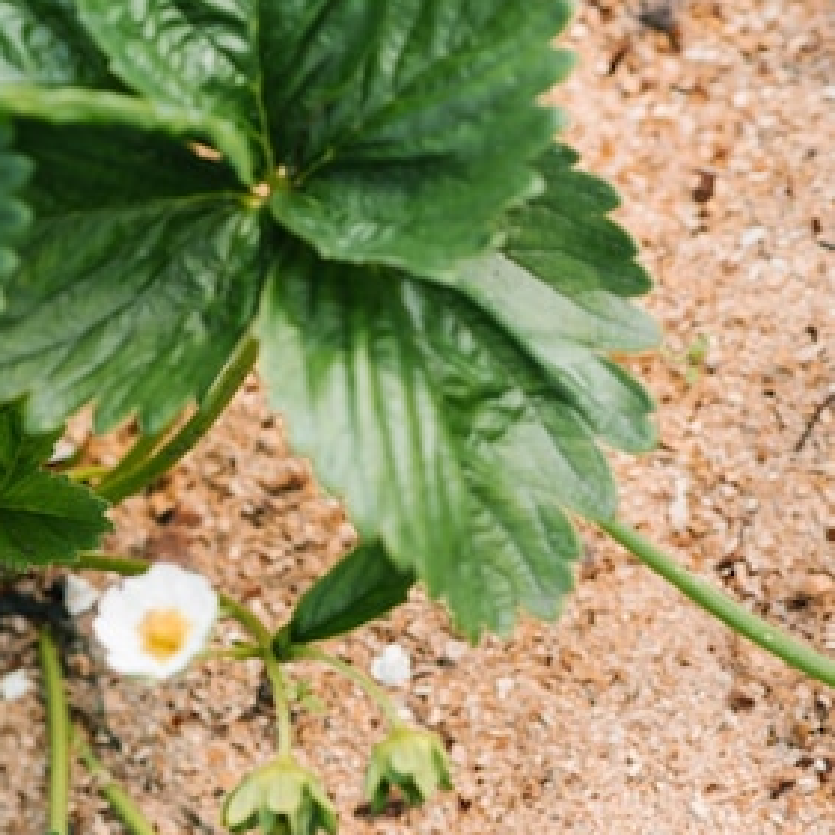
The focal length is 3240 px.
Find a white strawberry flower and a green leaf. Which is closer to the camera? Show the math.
White strawberry flower: pixel (156, 622), depth ≈ 52.3 cm
Green leaf: pixel (450, 423), depth ≈ 47.2 cm
Comparison: 47.2 < 52.3
Closer: green leaf
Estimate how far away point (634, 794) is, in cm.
57.3
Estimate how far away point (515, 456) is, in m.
0.478
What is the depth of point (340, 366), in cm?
46.7
